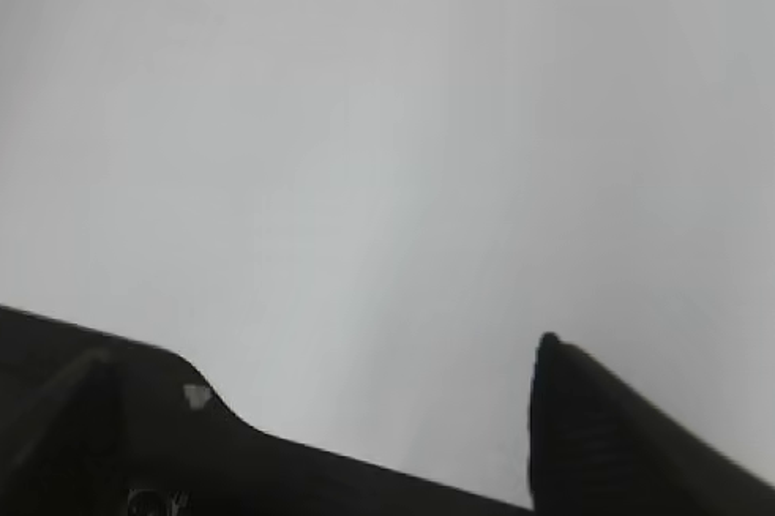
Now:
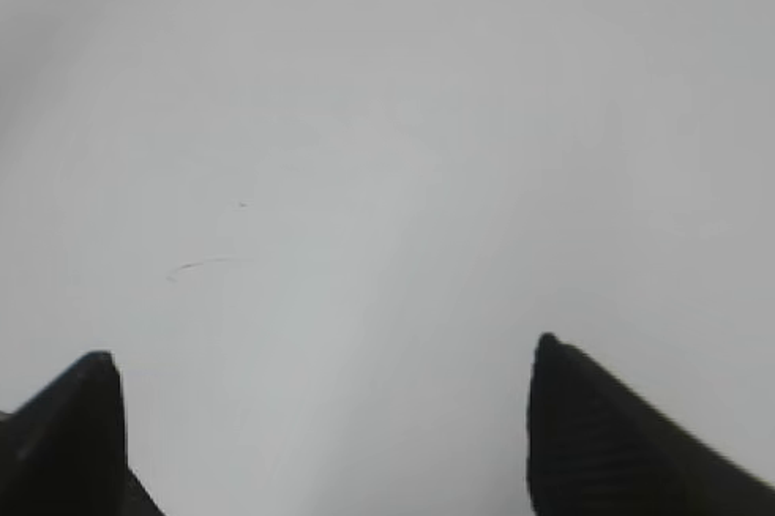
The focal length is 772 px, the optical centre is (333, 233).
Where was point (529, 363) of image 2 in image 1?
[582, 263]
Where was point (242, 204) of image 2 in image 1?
[288, 103]
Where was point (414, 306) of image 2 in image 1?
[466, 208]
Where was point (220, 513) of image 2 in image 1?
[289, 415]
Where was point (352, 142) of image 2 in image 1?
[400, 25]
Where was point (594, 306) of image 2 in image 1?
[651, 200]
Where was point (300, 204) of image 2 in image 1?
[348, 100]
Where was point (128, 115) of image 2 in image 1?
[164, 7]
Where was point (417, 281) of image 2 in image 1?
[469, 181]
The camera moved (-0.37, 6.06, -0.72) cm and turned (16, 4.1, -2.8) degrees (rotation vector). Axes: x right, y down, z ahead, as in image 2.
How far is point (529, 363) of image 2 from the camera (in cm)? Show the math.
Same point in image 1: (582, 263)
Lens distortion: small
Without the rotation = (582, 263) rotated by (-16, -4.1, 2.8) degrees = (526, 496)
Shift in y = 496 - 363 = 133 px
Pixels from centre = 496 - 233 = 263 px
Depth = (focal length · move down - pixels from centre · move ahead) / shift = (772 · 6.06 - 263 · (-0.72)) / 133 = (4678.32 - (-189.36)) / 133 = 4867.68 / 133 = 36.6 cm
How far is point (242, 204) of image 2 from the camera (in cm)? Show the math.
Same point in image 1: (288, 103)
Lens distortion: small
Without the rotation = (288, 103) rotated by (-16, -4.1, 2.8) degrees = (234, 317)
Shift in y = 317 - 204 = 113 px
Pixels from centre = 317 - 233 = 84 px
Depth = (focal length · move down - pixels from centre · move ahead) / shift = (772 · 6.06 - 84 · (-0.72)) / 113 = (4678.32 - (-60.48)) / 113 = 4738.8 / 113 = 41.9 cm
